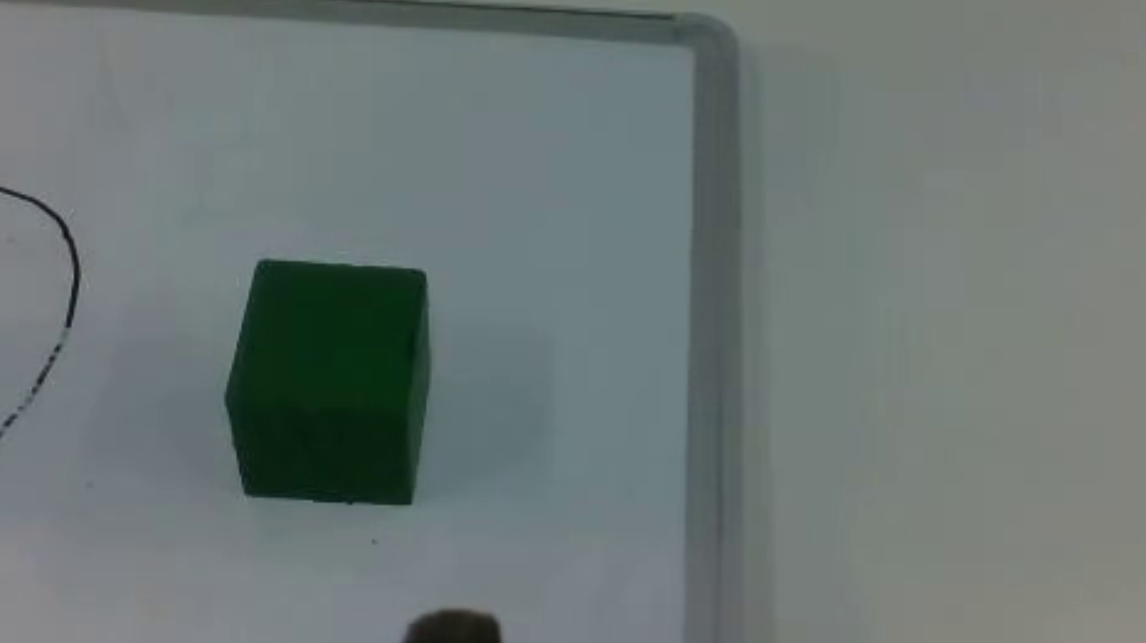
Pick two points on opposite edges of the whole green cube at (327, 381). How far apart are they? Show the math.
Actual span ≈ 6.8 cm
Edges: (319, 501), (336, 265)
Span in the image = √((336 - 319)² + (501 - 265)²) = 237 px
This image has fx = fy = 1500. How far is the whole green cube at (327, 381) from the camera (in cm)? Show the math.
Depth = focal length · actual span / span in the image = 1500 · 6.8 / 237 = 43.0 cm
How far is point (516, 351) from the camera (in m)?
0.47
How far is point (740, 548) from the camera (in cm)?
42.7
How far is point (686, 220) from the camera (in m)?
0.51
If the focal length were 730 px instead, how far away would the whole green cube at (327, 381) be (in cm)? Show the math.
Depth = focal length · actual span / span in the image = 730 · 6.8 / 237 = 20.9 cm
